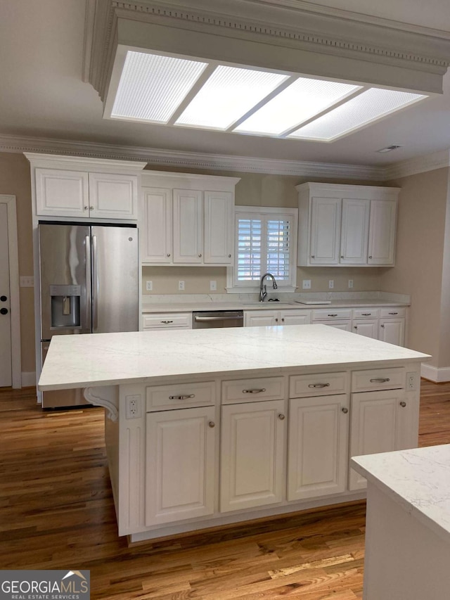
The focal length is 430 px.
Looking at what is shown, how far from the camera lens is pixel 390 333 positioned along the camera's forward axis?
17.8 feet

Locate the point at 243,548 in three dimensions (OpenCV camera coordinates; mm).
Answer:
(93, 1240, 2172)

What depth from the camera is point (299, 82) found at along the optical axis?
215 cm

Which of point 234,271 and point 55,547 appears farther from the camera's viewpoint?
point 234,271

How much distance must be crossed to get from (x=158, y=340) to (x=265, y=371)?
86cm

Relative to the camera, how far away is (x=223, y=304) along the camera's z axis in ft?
16.1

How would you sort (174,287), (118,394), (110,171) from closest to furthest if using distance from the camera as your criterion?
(118,394)
(110,171)
(174,287)

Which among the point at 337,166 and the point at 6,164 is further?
the point at 337,166

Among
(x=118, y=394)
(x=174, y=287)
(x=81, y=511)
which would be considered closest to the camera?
(x=118, y=394)

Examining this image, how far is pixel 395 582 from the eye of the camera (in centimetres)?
111

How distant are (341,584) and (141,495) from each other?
100 centimetres

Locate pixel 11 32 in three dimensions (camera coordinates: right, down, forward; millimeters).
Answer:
(-1186, -1485, 2416)

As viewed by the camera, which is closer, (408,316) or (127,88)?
(127,88)

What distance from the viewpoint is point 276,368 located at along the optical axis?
223cm

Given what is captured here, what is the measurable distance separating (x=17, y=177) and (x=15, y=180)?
4 cm

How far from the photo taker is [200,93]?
2.20 meters

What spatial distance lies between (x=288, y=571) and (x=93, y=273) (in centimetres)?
301

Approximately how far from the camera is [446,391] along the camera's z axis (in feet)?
15.8

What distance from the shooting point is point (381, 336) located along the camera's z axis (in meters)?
5.38

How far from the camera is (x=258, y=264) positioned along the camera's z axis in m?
5.46

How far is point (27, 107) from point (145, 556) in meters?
3.40

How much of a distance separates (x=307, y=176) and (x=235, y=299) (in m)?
1.84

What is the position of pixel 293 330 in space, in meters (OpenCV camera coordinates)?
(0.52, 0.23, 3.27)
